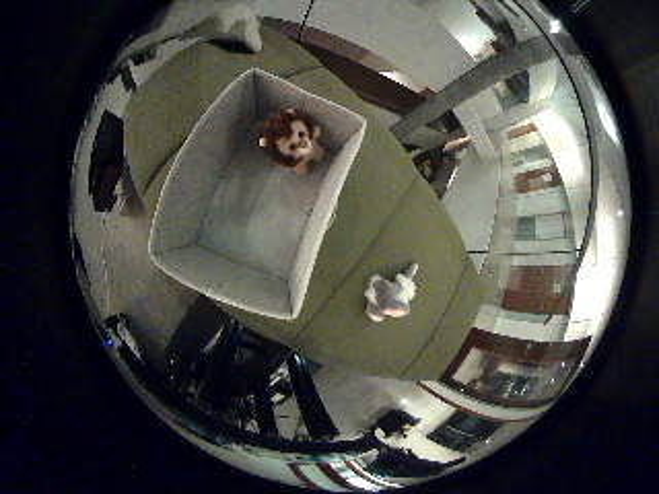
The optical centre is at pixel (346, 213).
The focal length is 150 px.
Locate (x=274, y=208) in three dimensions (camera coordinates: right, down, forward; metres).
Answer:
(-0.165, -0.002, 0.329)

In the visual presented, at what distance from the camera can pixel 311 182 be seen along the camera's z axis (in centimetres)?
37.1

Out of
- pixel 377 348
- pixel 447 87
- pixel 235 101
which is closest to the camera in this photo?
pixel 235 101

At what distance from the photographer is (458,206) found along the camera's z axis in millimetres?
3277

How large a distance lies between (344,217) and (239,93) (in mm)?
368

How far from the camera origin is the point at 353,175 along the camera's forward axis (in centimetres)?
44.2

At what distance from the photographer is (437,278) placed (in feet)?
1.825

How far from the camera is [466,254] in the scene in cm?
68.7

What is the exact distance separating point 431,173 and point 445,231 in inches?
203.82

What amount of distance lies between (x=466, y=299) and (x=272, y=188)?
3.565 ft

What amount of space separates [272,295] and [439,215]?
0.659 metres

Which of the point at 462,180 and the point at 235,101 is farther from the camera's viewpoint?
the point at 462,180

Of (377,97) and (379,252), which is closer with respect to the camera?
(379,252)

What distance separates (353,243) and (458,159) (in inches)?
253.56

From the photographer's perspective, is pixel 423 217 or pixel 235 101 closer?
pixel 235 101

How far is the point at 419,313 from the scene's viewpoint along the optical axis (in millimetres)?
494

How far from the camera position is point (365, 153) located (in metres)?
0.472

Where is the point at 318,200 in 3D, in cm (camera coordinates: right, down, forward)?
(-6.4, -1.9, 32.7)

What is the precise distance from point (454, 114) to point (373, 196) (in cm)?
582.2

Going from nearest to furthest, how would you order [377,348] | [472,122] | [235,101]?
[235,101] → [377,348] → [472,122]

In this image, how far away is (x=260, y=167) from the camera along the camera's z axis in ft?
1.058

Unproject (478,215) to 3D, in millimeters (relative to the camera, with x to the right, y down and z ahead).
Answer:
(2730, 115, 2587)

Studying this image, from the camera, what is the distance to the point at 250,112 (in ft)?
0.868
